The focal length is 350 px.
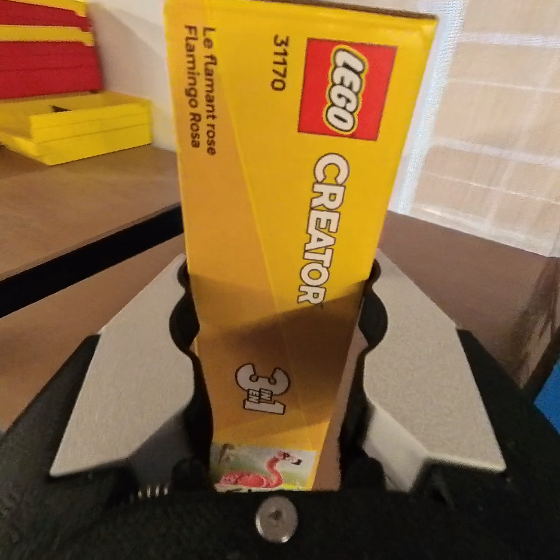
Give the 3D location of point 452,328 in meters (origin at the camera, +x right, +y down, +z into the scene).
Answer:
(0.046, 0.013, 0.091)

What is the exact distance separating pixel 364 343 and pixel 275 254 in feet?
0.902

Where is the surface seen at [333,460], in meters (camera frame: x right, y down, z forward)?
(0.040, 0.134, 0.258)

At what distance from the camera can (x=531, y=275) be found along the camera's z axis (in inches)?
19.01

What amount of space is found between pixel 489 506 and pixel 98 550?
0.058 meters

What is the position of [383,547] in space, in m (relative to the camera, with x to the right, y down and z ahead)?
(0.014, 0.036, 0.047)

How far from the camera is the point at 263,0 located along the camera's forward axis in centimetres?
7.3

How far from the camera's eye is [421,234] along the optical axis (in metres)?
0.568

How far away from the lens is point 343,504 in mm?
52

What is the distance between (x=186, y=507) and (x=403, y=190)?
25.13 inches

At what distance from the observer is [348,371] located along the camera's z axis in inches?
12.86

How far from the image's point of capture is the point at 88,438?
0.216ft

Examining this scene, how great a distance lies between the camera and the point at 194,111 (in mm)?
86

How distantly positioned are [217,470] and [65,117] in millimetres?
795

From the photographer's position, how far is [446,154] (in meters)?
0.550

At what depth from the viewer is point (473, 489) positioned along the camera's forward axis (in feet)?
0.187
